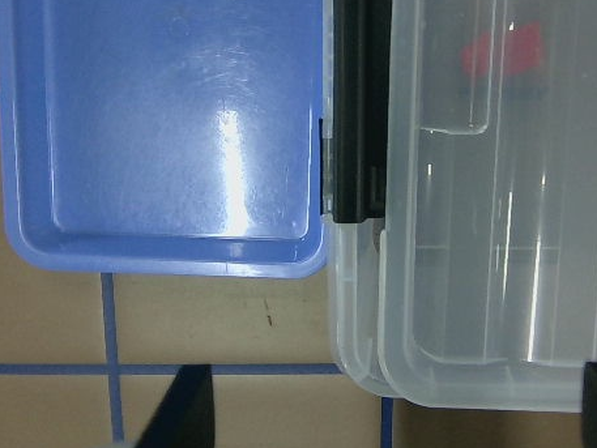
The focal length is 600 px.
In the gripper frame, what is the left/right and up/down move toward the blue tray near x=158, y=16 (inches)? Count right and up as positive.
[-6.6, 5.2]

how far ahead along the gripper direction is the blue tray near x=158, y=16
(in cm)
33.6

